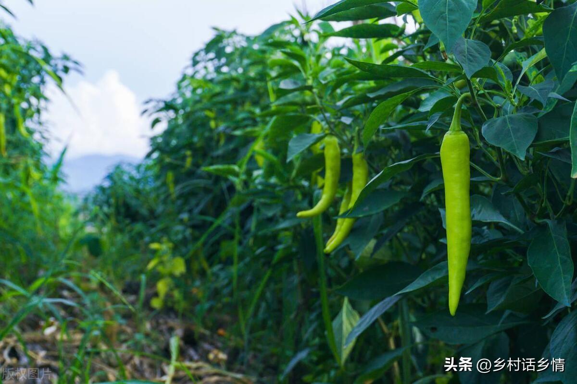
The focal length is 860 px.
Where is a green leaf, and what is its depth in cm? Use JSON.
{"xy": [465, 325], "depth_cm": 79.8}
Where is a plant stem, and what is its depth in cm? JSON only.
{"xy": [323, 285], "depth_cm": 95.0}
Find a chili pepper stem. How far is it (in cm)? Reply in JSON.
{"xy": [458, 113], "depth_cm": 61.8}
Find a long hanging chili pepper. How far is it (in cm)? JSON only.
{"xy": [456, 202], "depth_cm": 61.4}
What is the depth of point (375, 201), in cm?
80.6
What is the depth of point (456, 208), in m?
0.614
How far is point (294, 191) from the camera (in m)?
1.116
